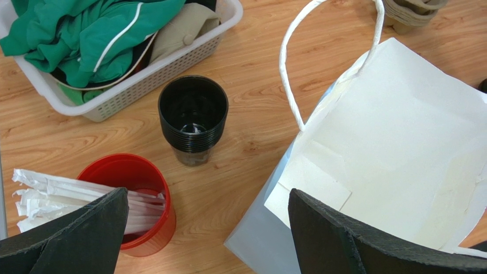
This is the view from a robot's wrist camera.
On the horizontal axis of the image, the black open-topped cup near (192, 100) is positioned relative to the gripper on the left.
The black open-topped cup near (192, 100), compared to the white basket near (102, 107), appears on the right side in the image.
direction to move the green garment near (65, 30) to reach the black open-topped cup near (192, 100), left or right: right
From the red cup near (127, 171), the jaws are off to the right as seen in the photo.
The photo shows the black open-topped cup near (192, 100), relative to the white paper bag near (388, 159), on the left.
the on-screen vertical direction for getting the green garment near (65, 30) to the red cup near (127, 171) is down
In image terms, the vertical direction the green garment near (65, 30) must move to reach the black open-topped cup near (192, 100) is down.
